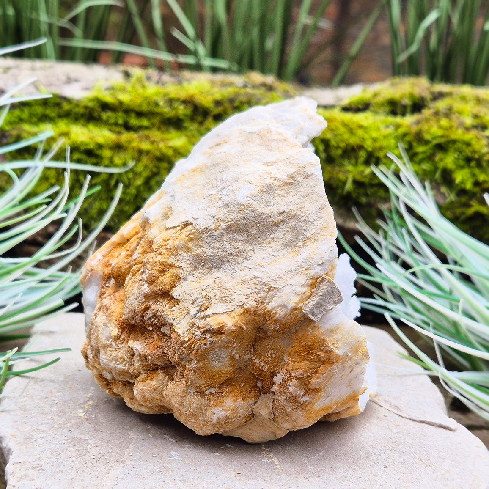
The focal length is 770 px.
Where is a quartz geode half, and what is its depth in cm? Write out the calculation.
Position in the image: (233, 288)
Edges: (211, 432), (259, 107)
Size in the image = sqrt((259 - 211)^2 + (432 - 107)^2) = 329 px
True size ≈ 11.5 cm
Distance from the camera = focal length * true size / size in the image = 770 * 11.5 / 329 = 26.9 cm
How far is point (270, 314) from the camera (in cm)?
26.0
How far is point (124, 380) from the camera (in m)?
0.28
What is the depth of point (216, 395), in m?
0.27
